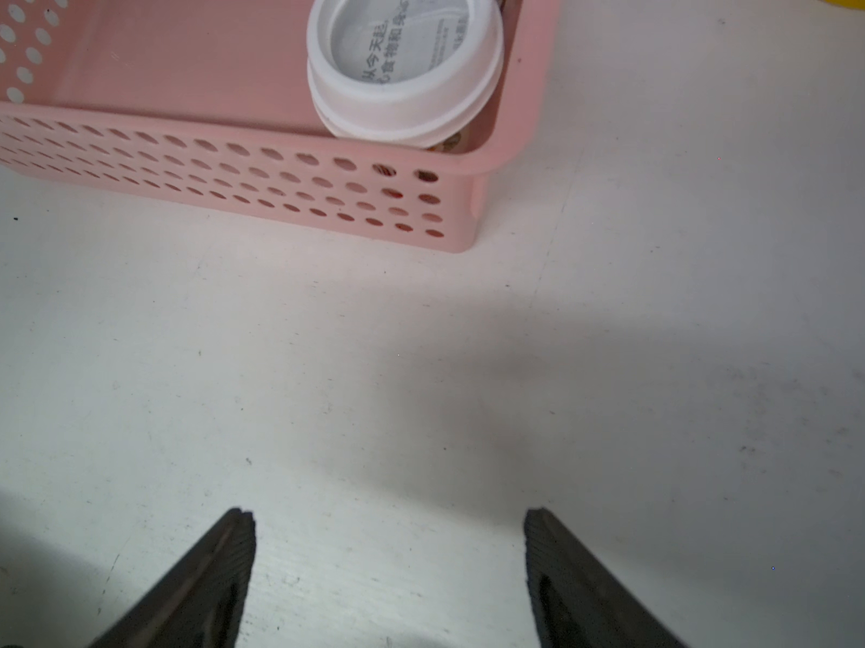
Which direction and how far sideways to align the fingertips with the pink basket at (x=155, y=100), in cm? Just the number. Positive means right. -15.5
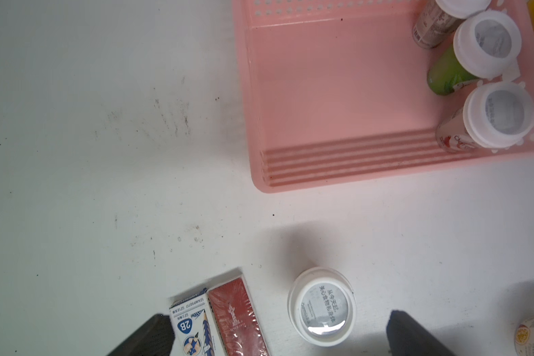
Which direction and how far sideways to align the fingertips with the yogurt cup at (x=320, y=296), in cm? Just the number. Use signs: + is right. 4.0
